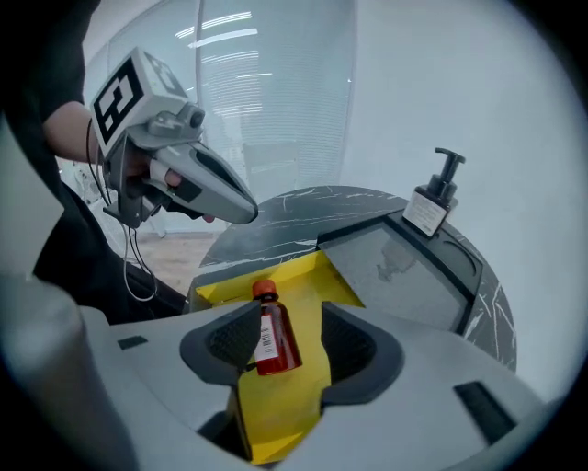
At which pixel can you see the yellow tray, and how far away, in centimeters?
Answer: (309, 277), 20.2 cm
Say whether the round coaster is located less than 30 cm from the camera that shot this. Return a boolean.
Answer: I can't see the round coaster here.
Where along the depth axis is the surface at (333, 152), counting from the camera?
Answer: 103.3 cm
